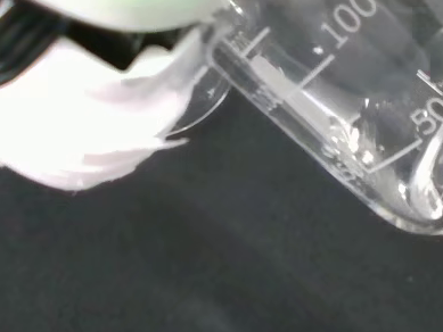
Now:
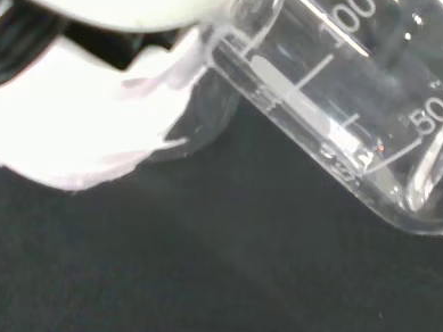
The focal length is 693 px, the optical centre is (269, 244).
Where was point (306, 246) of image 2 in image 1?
[321, 209]
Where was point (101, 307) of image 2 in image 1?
[103, 290]
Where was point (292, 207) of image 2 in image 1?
[302, 170]
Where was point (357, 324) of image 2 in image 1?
[384, 289]
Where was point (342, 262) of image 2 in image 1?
[362, 223]
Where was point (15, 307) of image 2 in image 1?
[15, 296]
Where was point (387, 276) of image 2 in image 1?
[416, 235]
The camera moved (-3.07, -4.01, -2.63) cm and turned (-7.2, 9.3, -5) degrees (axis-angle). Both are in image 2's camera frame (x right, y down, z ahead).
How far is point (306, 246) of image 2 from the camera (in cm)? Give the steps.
In image 1: (321, 209)
Lens distortion: small
Without the rotation = (321, 209) rotated by (7.2, -9.3, 5) degrees = (215, 120)
Shift in y = 120 - 246 = -126 px
Pixels from centre = 120 - 244 = -124 px
Depth = (focal length · move down - pixels from centre · move ahead) / shift = (693 · (-4.01) - (-124) · (-2.63)) / (-126) = (-2778.93 - 326.12) / (-126) = -3105.05 / (-126) = 24.6 cm
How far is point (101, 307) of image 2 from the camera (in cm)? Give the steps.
In image 1: (103, 290)
Lens distortion: small
Without the rotation = (103, 290) rotated by (7.2, -9.3, 5) degrees = (-22, 182)
Shift in y = 182 - 307 = -125 px
Pixels from centre = 182 - 244 = -62 px
Depth = (focal length · move down - pixels from centre · move ahead) / shift = (693 · (-4.01) - (-62) · (-2.63)) / (-125) = (-2778.93 - 163.06) / (-125) = -2941.99 / (-125) = 23.5 cm
